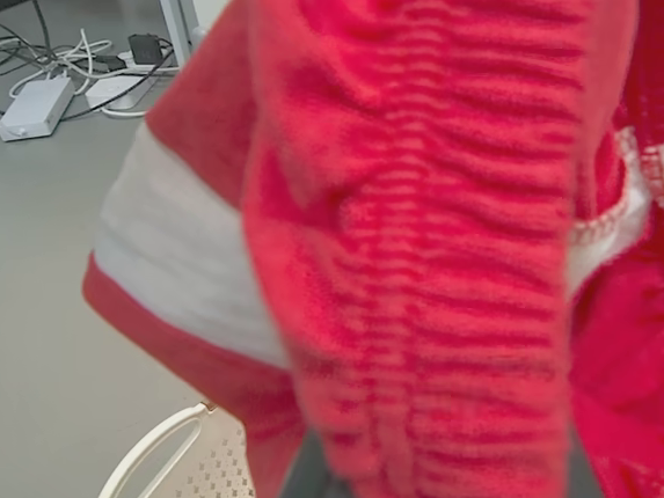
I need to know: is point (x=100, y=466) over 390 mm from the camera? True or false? true
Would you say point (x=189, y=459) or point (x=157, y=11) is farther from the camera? Point (x=157, y=11) is further away.
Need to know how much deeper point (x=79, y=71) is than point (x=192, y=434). 865 mm farther.
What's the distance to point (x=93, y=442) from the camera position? 668 mm or so.
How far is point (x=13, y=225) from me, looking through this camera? It's 979 mm away.
